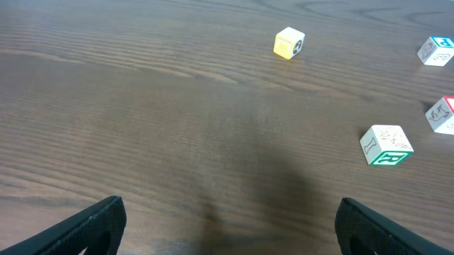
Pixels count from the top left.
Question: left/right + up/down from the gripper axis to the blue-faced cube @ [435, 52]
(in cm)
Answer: 29.8cm right; 2.5cm up

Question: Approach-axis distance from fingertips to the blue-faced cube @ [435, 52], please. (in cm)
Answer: Roughly 27.2cm

